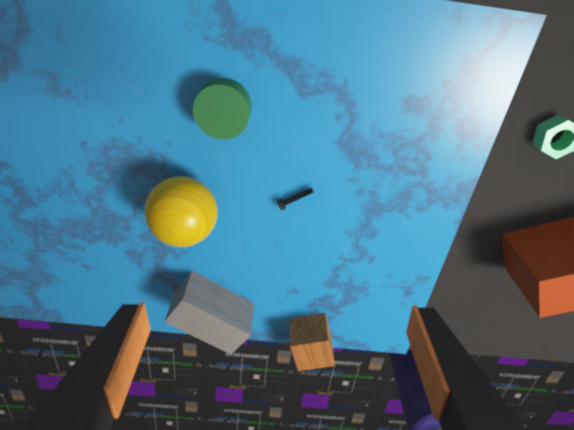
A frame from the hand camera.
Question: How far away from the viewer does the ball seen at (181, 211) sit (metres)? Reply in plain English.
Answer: Roughly 0.290 m from the viewpoint.

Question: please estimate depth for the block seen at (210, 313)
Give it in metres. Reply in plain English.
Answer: Close to 0.357 m.

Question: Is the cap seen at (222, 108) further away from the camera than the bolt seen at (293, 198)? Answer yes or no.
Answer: No

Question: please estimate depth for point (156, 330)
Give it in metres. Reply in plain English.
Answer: Roughly 0.423 m from the viewpoint.

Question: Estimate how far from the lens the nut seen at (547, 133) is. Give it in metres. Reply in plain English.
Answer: About 0.295 m.

